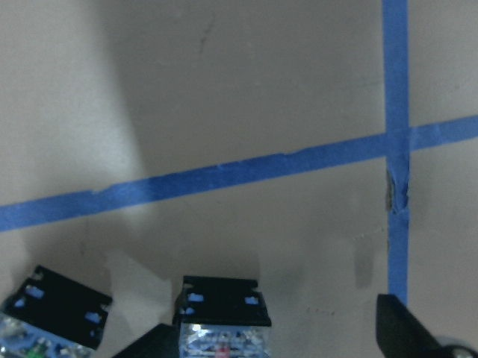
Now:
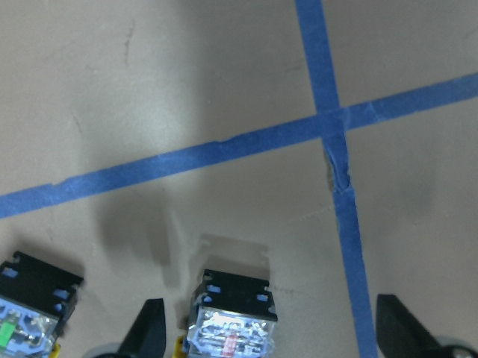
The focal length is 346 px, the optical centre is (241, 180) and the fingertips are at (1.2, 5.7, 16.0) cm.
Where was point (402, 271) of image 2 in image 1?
[441, 293]
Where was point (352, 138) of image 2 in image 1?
[415, 159]
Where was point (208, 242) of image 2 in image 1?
[258, 259]
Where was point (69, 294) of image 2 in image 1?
[102, 317]
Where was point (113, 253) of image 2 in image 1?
[152, 268]
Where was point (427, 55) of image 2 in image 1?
out of view
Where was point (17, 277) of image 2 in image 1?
[43, 298]
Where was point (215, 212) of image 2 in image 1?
[269, 228]
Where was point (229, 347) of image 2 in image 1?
out of view
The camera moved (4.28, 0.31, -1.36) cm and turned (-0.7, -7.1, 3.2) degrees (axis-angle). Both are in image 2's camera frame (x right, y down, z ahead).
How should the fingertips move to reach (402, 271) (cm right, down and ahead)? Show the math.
In image 1: (441, 293)
Lens distortion: small
Without the rotation = (441, 293) rotated by (0.7, 7.1, -3.2) degrees = (509, 284)
Shift in x = 509 − 402 = 107 px
Pixels from centre = 509 − 241 = 268 px
Depth = (focal length × move right − pixels from centre × move ahead) / shift = (346 × 4.28 − 268 × (-1.36)) / 107 = (1480.88 − (-364.48)) / 107 = 1845.36 / 107 = 17.2 cm
Right of the camera = (x − centre x) × depth / focal length = (402 − 241) × 17.2 / 346 = 8.0 cm
Down from the camera = (y − centre y) × depth / focal length = (271 − 180) × 17.2 / 346 = 4.5 cm
From the fingertips = (right, down, depth) − fingertips = (8.0, 4.5, 17.2) − (1.2, 5.7, 16.0) = (6.8, -1.2, 1.2) cm
If I closed now, would that point be between the fingertips? no
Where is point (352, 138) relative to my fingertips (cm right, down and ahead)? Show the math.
In image 1: (415, 159)
Lens distortion: small
Without the rotation = (415, 159) rotated by (0.7, 7.1, -3.2) degrees = (471, 141)
Shift in x = 471 − 352 = 119 px
Pixels from centre = 471 − 241 = 230 px
Depth = (focal length × move right − pixels from centre × move ahead) / shift = (346 × 4.28 − 230 × (-1.36)) / 119 = (1480.88 − (-312.8)) / 119 = 1793.68 / 119 = 15.1 cm
Right of the camera = (x − centre x) × depth / focal length = (352 − 241) × 15.1 / 346 = 4.8 cm
Down from the camera = (y − centre y) × depth / focal length = (138 − 180) × 15.1 / 346 = -1.8 cm
From the fingertips = (right, down, depth) − fingertips = (4.8, -1.8, 15.1) − (1.2, 5.7, 16.0) = (3.6, -7.5, -0.9) cm
If I closed now, would that point be between the fingertips? no
